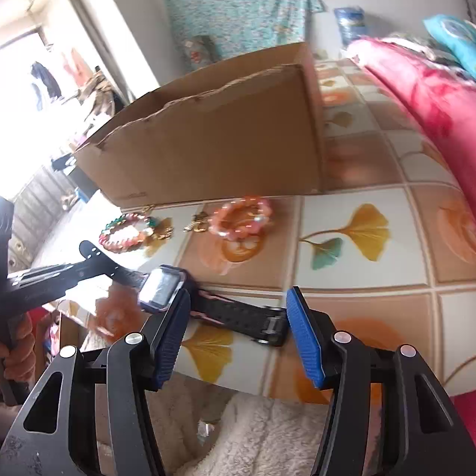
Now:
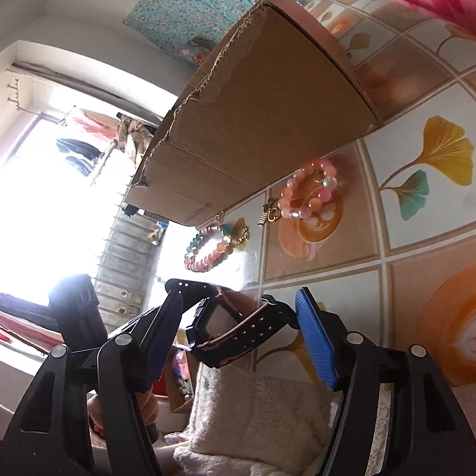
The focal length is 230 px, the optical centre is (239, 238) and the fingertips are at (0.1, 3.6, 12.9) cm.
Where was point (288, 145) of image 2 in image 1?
[241, 175]
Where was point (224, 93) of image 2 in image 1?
[219, 110]
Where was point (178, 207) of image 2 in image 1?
[116, 183]
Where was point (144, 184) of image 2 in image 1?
[100, 148]
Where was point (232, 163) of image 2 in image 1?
[186, 167]
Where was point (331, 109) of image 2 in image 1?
[291, 163]
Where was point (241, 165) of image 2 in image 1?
[193, 172]
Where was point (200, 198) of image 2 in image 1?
[139, 185]
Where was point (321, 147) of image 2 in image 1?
[267, 189]
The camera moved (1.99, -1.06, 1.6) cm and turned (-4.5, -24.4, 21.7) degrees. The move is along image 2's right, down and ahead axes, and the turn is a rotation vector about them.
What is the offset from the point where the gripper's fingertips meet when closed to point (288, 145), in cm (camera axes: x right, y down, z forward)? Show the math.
Same point in image 1: (241, 175)
Lens distortion: too large to triangulate
Depth by eye ≈ 16.4 cm
Right of the camera ≈ 3.7 cm
Down from the camera ≈ -7.2 cm
Offset = (right, down, depth) − fingertips = (3.7, -7.2, 16.4) − (0.1, 3.6, 12.9) = (3.6, -10.8, 3.5) cm
Would the fingertips close on that exact spot? no
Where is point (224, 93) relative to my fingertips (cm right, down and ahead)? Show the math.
Same point in image 1: (219, 110)
Lens distortion: too large to triangulate
Depth by eye ≈ 12.6 cm
Right of the camera ≈ -1.0 cm
Down from the camera ≈ -9.3 cm
Offset = (right, down, depth) − fingertips = (-1.0, -9.3, 12.6) − (0.1, 3.6, 12.9) = (-1.1, -12.9, -0.3) cm
Would the fingertips close on that exact spot? no
